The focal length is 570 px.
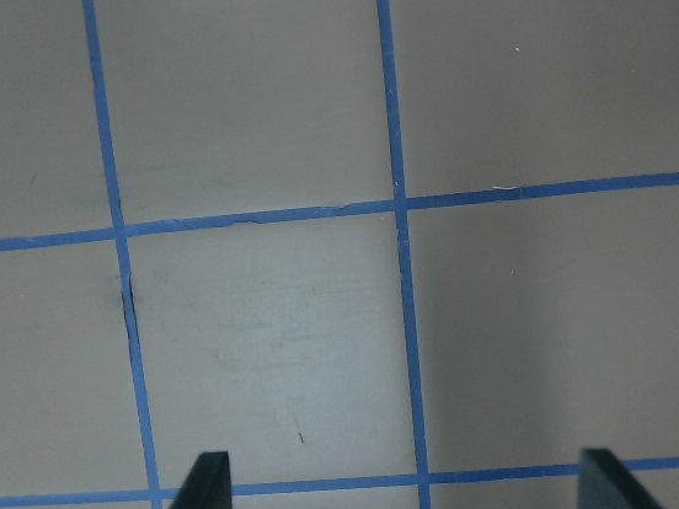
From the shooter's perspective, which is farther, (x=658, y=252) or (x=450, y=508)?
(x=450, y=508)

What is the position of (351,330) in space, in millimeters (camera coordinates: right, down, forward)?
(10, 65, 485)

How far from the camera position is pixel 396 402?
488 millimetres

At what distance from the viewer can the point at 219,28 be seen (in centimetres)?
46.8

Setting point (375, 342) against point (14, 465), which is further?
point (14, 465)

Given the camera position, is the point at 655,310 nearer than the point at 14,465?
Yes

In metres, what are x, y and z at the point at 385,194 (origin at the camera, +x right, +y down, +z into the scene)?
(0.038, -0.049, 0.470)

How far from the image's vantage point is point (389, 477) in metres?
0.495

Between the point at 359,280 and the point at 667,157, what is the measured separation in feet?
0.875

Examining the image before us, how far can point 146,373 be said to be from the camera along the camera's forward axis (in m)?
0.506

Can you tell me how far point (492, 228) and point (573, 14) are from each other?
0.587 ft

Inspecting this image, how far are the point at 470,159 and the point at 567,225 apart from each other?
0.096 meters

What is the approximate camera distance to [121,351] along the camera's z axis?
506mm

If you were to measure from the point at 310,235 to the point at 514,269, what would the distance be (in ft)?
0.565

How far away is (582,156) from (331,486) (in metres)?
0.352

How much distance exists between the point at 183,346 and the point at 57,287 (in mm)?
122

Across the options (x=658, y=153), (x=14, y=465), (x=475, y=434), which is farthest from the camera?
(x=14, y=465)

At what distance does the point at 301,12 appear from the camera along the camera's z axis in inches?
18.15

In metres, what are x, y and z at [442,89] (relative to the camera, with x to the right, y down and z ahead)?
(0.083, -0.134, 0.457)

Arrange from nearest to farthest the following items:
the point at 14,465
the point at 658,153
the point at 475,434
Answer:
the point at 658,153
the point at 475,434
the point at 14,465

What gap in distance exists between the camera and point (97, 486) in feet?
1.711

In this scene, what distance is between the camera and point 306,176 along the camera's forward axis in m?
0.475

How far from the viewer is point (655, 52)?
43.9 cm
